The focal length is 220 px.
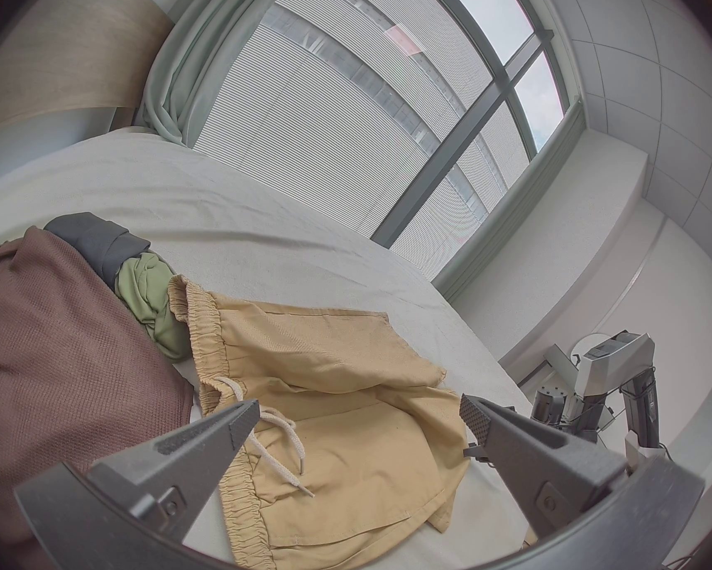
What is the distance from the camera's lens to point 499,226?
5.488 feet

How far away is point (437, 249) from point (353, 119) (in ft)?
3.918

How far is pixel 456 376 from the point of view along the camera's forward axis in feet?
1.784

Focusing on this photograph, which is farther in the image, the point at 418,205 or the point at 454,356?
the point at 418,205

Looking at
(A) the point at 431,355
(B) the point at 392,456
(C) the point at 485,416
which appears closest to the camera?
(C) the point at 485,416

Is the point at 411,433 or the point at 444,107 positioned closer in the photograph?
the point at 411,433

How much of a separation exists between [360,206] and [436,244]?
0.749 metres

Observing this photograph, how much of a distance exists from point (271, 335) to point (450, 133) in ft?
5.627

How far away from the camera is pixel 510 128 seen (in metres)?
1.263

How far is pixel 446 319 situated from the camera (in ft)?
3.253

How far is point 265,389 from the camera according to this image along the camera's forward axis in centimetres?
19.2

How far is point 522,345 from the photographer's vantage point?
169.1 centimetres

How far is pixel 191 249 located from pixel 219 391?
0.264m

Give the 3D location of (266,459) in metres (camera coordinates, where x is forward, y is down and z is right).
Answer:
(0.146, 0.154, -0.080)

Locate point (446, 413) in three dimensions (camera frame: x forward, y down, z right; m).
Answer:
(0.309, 0.215, 0.153)

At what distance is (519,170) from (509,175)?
6.26 inches

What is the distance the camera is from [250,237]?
454 mm

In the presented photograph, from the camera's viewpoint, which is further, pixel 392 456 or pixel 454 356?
pixel 454 356

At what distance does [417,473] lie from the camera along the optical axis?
0.702 feet

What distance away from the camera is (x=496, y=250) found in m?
1.849

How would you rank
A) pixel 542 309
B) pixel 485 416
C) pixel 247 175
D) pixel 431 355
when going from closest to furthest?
pixel 485 416 < pixel 431 355 < pixel 247 175 < pixel 542 309

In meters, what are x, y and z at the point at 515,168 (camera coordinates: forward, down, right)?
(1.507, -1.055, 1.426)

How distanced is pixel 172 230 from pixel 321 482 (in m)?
0.433
